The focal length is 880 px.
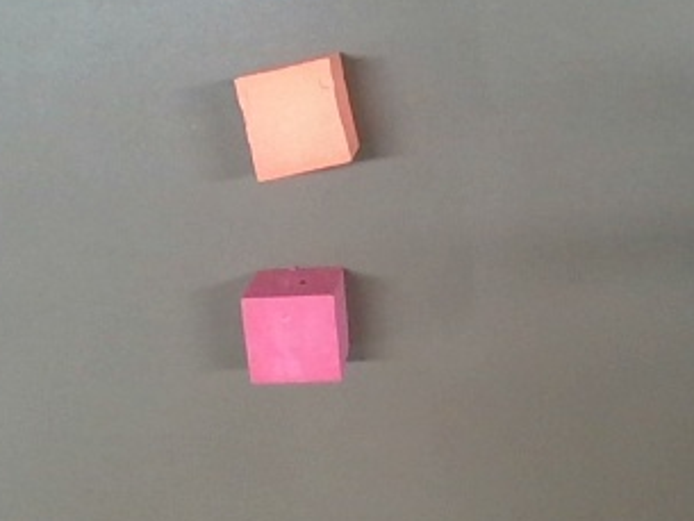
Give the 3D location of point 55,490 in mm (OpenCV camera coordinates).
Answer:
(-222, 175, 674)

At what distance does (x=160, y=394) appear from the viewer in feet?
2.116

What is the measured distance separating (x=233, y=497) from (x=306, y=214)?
226mm

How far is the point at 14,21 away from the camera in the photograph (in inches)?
22.85

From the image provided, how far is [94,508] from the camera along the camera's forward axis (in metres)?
0.675

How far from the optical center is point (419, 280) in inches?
23.84

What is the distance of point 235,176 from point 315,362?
0.137 metres

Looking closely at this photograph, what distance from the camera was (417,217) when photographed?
59.4cm

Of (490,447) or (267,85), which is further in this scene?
(490,447)

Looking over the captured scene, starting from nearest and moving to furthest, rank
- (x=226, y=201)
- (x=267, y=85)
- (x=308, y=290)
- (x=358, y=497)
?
(x=267, y=85)
(x=308, y=290)
(x=226, y=201)
(x=358, y=497)

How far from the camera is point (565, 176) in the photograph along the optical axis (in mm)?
578

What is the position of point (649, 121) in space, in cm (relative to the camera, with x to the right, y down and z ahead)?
(19.5, -9.0, 56.4)

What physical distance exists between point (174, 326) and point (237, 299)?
0.051 m

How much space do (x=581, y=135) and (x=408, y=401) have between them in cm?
22.1

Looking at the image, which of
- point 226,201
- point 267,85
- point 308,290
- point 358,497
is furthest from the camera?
point 358,497

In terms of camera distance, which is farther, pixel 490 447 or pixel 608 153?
pixel 490 447

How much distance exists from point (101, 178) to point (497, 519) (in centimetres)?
37.6

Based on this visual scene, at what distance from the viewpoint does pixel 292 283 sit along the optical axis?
0.582m

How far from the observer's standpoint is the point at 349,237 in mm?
602

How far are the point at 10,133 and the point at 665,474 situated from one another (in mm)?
518

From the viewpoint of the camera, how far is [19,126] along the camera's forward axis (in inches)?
23.57

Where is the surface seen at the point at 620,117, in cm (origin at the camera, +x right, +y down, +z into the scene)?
(17.6, -9.2, 56.4)
